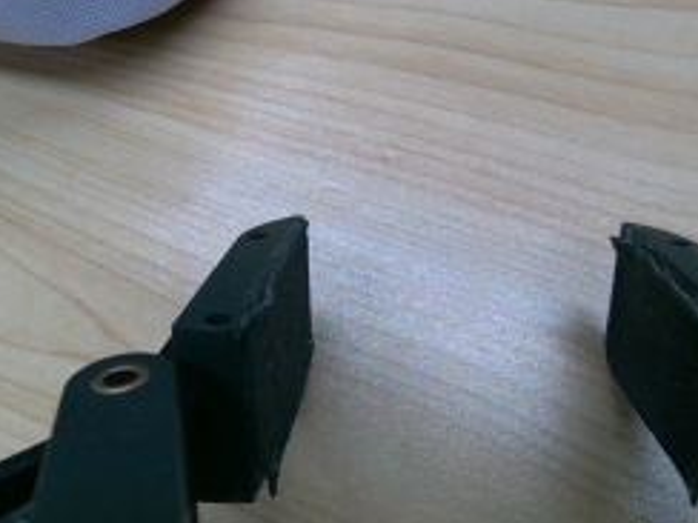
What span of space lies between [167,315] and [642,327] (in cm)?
7.9

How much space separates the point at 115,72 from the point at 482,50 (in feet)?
0.272

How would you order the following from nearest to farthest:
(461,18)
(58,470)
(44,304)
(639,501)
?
(58,470) → (639,501) → (44,304) → (461,18)

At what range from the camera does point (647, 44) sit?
13.7cm

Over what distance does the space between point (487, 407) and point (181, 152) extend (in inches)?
3.13

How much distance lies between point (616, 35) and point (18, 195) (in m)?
0.134

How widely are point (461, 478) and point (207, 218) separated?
0.067 m

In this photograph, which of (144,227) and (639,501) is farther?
(144,227)

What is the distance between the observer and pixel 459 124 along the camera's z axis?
0.130m

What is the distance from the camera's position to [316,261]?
0.383 feet

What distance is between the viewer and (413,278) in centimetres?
11.3

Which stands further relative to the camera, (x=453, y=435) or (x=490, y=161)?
(x=490, y=161)

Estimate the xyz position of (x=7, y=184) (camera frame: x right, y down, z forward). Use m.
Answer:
(-0.068, -0.016, 0.131)

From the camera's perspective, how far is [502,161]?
4.90 inches

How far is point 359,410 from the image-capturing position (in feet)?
0.338

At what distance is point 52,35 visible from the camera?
12.9cm

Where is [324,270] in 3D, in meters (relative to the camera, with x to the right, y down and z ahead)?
(-0.004, 0.002, 0.116)

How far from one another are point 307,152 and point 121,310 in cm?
4.7

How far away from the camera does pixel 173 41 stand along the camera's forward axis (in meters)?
0.148

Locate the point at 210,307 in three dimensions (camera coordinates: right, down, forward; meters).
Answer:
(-0.015, 0.005, 0.071)

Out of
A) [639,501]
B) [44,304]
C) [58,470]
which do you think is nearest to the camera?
[58,470]

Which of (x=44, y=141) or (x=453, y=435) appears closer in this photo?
(x=453, y=435)

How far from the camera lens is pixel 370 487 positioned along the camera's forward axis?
0.097m
